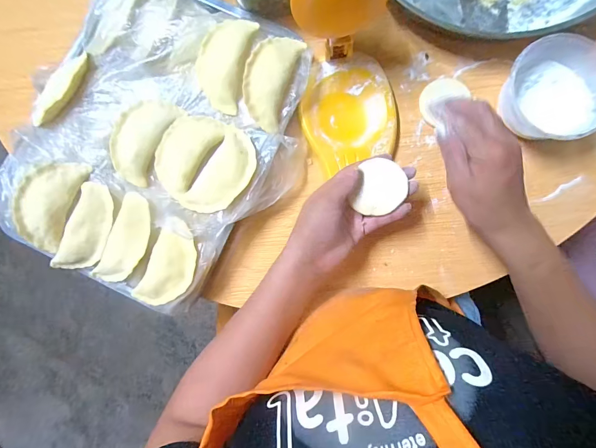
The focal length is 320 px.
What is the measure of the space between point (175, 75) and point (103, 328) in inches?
45.80

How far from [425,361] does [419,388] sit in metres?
0.02

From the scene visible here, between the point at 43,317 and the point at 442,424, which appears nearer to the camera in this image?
the point at 442,424

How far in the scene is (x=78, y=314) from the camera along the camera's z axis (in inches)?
48.36

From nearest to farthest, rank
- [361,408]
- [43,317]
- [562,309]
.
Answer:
[361,408] < [562,309] < [43,317]

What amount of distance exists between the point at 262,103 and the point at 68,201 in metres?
0.26

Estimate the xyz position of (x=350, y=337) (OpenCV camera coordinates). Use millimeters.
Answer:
(46, 97, 278)

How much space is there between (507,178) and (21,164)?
0.54 metres

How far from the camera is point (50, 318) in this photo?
1.22m

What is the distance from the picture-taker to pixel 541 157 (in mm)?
414

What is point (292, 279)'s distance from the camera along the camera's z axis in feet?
1.08

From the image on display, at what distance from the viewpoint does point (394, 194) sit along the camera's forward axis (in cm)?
35.4

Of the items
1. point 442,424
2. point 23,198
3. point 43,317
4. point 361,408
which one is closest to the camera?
point 442,424

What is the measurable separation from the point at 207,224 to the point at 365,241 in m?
0.20

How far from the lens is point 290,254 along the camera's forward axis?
32.9cm

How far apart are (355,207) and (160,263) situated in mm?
236

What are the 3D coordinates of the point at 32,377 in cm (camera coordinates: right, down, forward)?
(-98.8, 57.2, 119.9)

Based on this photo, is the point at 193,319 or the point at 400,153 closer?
the point at 400,153

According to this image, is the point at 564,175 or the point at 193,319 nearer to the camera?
the point at 564,175

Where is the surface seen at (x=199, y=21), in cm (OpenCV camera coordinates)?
(-12.0, -24.6, 39.1)

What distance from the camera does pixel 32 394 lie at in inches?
47.01

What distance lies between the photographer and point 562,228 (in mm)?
399

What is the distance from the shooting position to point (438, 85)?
16.41 inches
